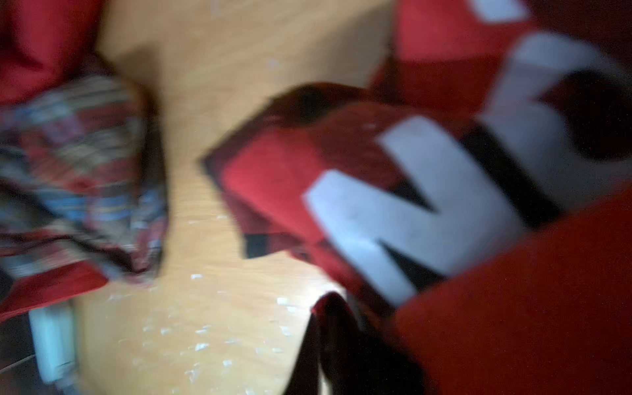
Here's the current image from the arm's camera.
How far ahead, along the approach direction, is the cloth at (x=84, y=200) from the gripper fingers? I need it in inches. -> 4.6 in forward.
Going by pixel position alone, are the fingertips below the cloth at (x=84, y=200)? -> Yes.
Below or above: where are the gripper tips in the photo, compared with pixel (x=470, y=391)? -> In the photo, the gripper tips are above pixel (x=470, y=391).
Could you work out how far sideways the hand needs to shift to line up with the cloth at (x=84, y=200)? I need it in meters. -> 0.211 m to the left, approximately.
